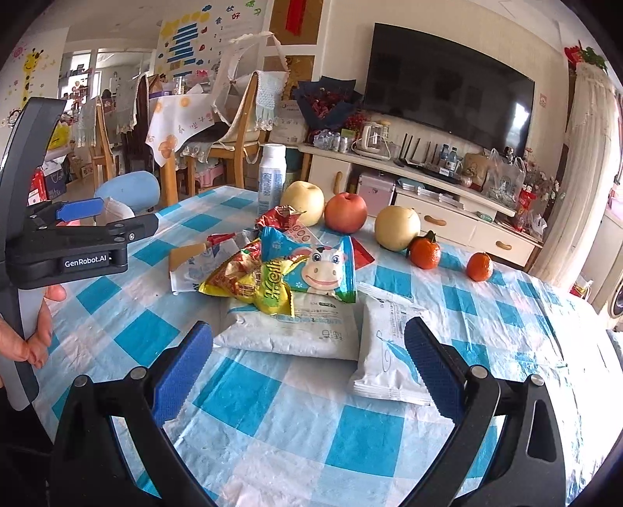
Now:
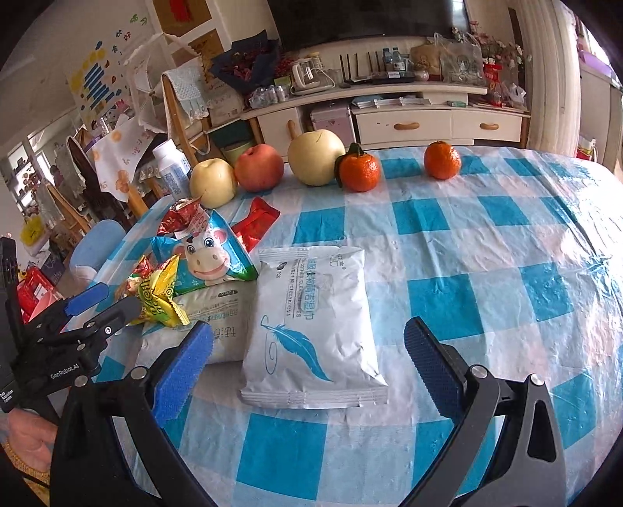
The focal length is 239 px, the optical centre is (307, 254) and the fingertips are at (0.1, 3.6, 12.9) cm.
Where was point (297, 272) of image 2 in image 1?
[394, 309]
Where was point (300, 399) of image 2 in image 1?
[398, 394]
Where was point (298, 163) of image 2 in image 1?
[388, 227]
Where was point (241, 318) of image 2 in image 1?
[345, 328]
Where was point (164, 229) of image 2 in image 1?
[265, 223]
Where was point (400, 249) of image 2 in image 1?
[447, 317]
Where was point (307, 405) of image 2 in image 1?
[402, 398]
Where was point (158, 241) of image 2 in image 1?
[275, 233]
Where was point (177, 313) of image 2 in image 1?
[291, 304]
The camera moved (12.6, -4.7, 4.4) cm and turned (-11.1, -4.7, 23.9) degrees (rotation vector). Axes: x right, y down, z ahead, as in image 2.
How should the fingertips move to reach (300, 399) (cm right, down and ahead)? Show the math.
In image 1: (398, 394)
Lens distortion: too large to triangulate
Depth ≈ 12.7 cm
Right of the camera ≈ -0.4 cm
Down from the camera ≈ 8.8 cm
Offset = (right, down, depth) - fingertips = (-0.4, 8.8, 12.7) - (0.1, 3.6, 12.9) = (-0.5, 5.2, -0.2) cm
Between the fingers? no
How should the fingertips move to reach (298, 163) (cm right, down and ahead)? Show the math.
In image 1: (388, 227)
Lens distortion: small
With the camera's turn undone = (388, 227) rotated by (11.1, 4.7, -23.9) degrees = (386, 140)
Parallax in x = 386 - 298 = 88 px
Pixels from centre = 386 - 307 = 79 px
Depth = (focal length · move right - pixels from centre · move ahead) / parallax = (239 · 12.6 - 79 · 4.4) / 88 = (3011.4 - 347.6) / 88 = 2663.8 / 88 = 30.3 cm
Right of the camera ≈ -1.2 cm
Down from the camera ≈ -12.0 cm
Offset = (right, down, depth) - fingertips = (-1.2, -12.0, 30.3) - (0.1, 3.6, 12.9) = (-1.3, -15.6, 17.4) cm
Between the fingers? no
